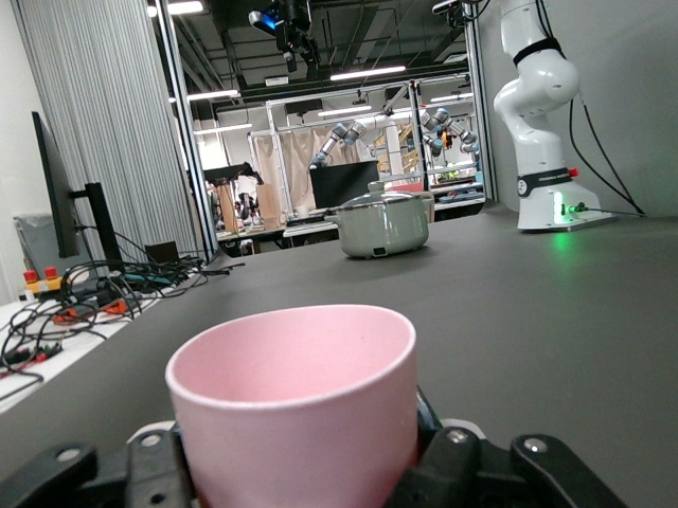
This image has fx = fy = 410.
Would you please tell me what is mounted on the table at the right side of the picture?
It is a white robot arm.
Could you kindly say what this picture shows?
It shows a gripper holding a pink cup over a dark table in a robotics workspace, with a pot and a white robot arm beyond it.
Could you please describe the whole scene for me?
A pink cup is held between the black fingers of a gripper above a dark grey table, with a lidded pot standing further back and a white robot arm mounted on the right. On the left, a monitor and a tangle of black cables sit on a white surface. Behind the table is a workshop-like room with metal frames, more robot arms and strip lights on the ceiling.
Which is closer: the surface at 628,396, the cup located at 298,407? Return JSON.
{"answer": "cup located at 298,407"}
